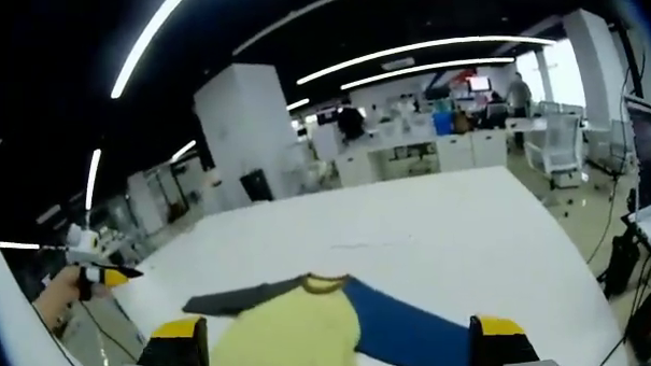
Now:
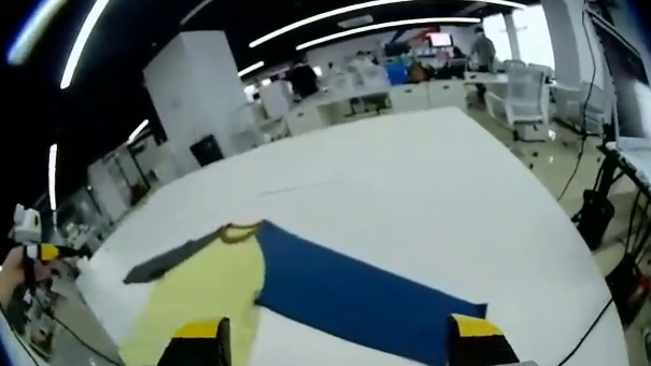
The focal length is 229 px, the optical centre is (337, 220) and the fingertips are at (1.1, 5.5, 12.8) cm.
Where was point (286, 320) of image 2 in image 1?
[385, 365]
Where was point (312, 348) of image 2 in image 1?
out of view
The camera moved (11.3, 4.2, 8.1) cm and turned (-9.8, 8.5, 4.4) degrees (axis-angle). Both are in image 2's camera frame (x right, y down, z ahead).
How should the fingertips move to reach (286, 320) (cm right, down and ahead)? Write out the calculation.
Match in image 1: (385, 365)
Lens distortion: too large to triangulate
Depth by eye: about 28.4 cm
Right of the camera: about -6.8 cm
Down from the camera: about 13.6 cm
From the fingertips = (right, down, depth) - fingertips = (-6.8, 13.6, 28.4) - (1.1, 5.5, 12.8) = (-7.9, 8.1, 15.6) cm
Between the fingers? no
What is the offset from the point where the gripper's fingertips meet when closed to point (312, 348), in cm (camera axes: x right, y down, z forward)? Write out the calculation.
Match in image 1: out of view, so can't triangulate
Depth by eye: about 24.2 cm
Right of the camera: about -2.9 cm
Down from the camera: about 15.3 cm
From the fingertips = (right, down, depth) - fingertips = (-2.9, 15.3, 24.2) - (1.1, 5.5, 12.8) = (-4.0, 9.8, 11.4) cm
Between the fingers? no
